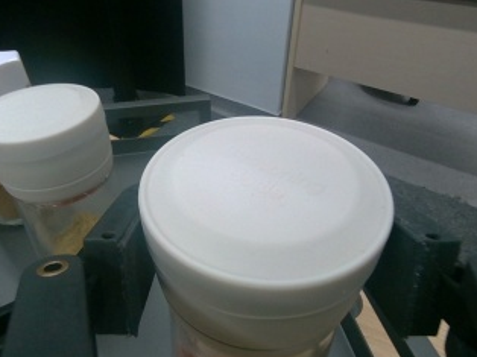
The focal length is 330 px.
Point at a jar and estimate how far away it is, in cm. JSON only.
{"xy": [266, 199], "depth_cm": 7.3}
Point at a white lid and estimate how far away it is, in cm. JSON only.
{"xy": [38, 128], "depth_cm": 13.7}
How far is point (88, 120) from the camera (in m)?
0.143
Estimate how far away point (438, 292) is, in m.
0.072
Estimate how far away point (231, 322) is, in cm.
6.7
